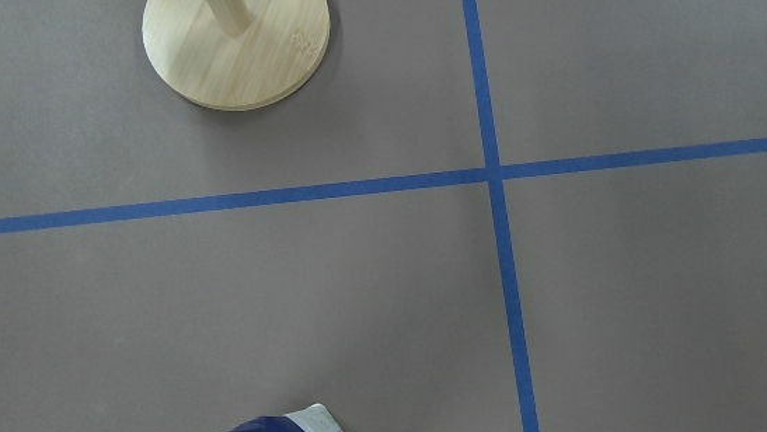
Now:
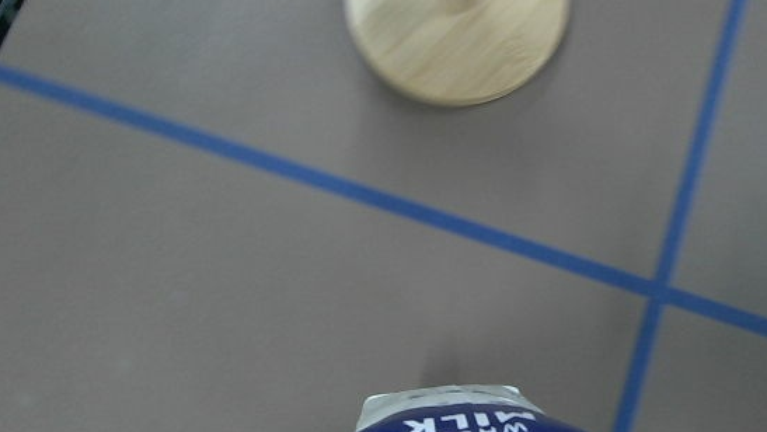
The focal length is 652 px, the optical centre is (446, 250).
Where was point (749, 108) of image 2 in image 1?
[503, 5]
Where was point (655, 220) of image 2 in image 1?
[468, 121]
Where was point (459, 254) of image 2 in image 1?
[327, 215]
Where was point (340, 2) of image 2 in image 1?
[146, 66]
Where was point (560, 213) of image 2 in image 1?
[392, 149]
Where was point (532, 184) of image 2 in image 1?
[360, 137]
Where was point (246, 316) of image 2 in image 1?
[179, 338]
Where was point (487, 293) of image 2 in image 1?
[362, 235]
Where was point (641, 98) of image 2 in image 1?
[417, 34]
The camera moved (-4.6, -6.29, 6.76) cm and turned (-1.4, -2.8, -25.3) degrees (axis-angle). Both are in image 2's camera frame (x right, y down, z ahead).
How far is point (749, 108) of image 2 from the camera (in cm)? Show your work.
In image 1: (503, 5)
Lens distortion: small
Without the rotation = (503, 5) rotated by (1.4, 2.8, 25.3) degrees = (640, 41)
Disparity in x = 640 - 749 = -109 px
Pixels from centre = 640 - 446 = 194 px
Depth = (focal length · move right - pixels from centre · move ahead) / disparity = (652 · (-4.6) - 194 · 6.76) / (-109) = (-2999.2 - 1311.44) / (-109) = -4310.64 / (-109) = 39.5 cm
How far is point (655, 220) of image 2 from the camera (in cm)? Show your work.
In image 1: (468, 121)
Lens distortion: small
Without the rotation = (468, 121) rotated by (1.4, 2.8, 25.3) degrees = (556, 133)
Disparity in x = 556 - 655 = -99 px
Pixels from centre = 556 - 446 = 110 px
Depth = (focal length · move right - pixels from centre · move ahead) / disparity = (652 · (-4.6) - 110 · 6.76) / (-99) = (-2999.2 - 743.6) / (-99) = -3742.8 / (-99) = 37.8 cm
